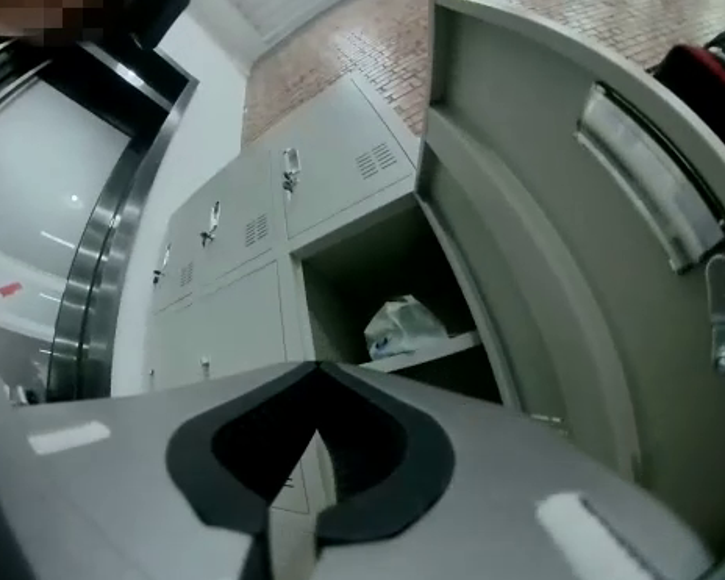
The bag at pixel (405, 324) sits 36.2 cm from the camera.
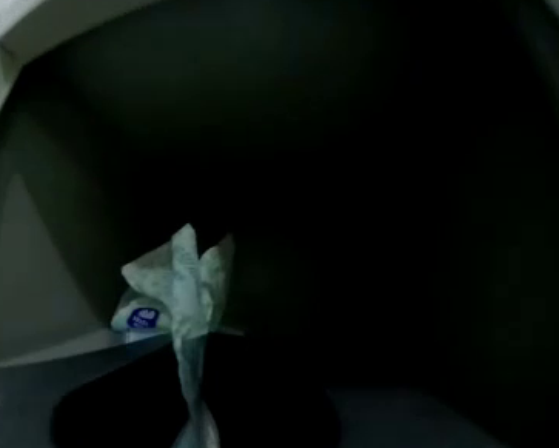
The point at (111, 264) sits 18.6 cm from the camera.
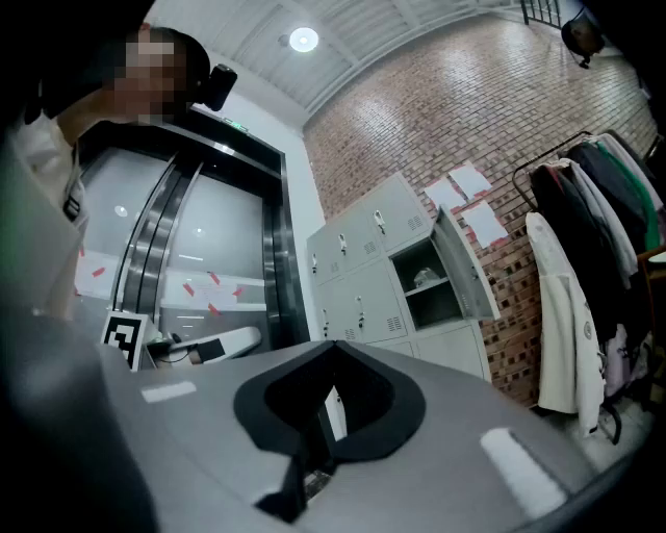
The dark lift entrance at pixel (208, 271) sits 88.5 cm from the camera.
